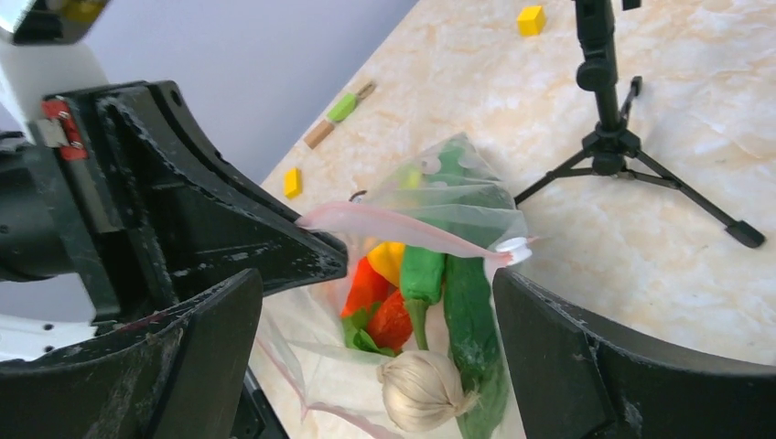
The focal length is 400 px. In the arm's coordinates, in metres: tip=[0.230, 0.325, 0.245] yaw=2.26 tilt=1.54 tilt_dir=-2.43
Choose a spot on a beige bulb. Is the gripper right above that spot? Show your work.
Beige bulb: at (424, 398)
Where the gripper would land: (479, 366)
Gap right in the image ≈ -0.025 m
Gap up in the image ≈ -0.019 m
Image right, in the arm's axes = (cos(yaw), sin(yaw)) = (cos(2.26), sin(2.26)) = (-0.636, 0.772)
Image up, in the arm's axes = (-sin(yaw), cos(yaw)) = (-0.772, -0.636)
Move = gap right · image right + gap up · image up = -0.025 · (-0.636, 0.772) + (-0.019) · (-0.772, -0.636) = (0.031, -0.007) m
Goal = tip + move = (0.230, 0.325) + (0.031, -0.007) = (0.261, 0.318) m
Length of the move = √(0.031² + (-0.007)²) = 0.032 m
Lined up (within 0.02 m)? 0.032 ≥ 0.02, so no
